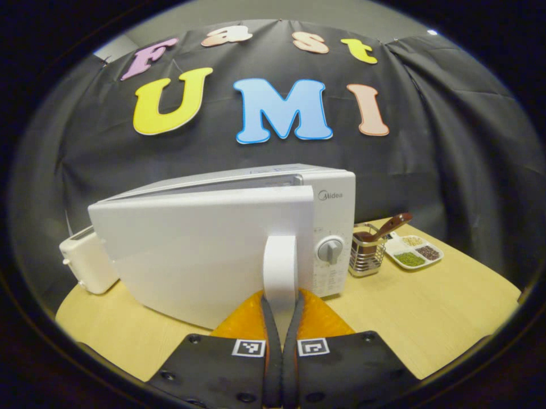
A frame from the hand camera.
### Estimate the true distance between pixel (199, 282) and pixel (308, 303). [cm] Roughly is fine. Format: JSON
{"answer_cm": 11}

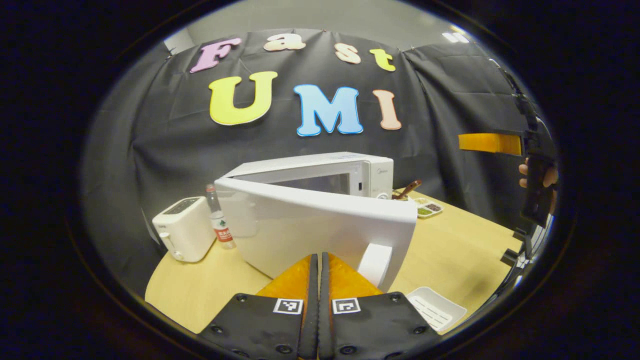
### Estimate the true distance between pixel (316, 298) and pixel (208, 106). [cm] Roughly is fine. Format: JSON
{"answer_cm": 85}

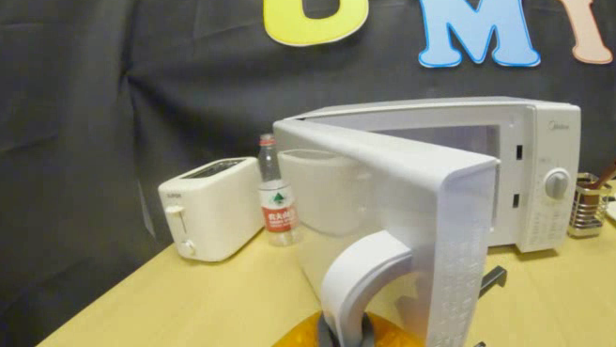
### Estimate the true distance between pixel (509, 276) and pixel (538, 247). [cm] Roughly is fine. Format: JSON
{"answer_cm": 9}

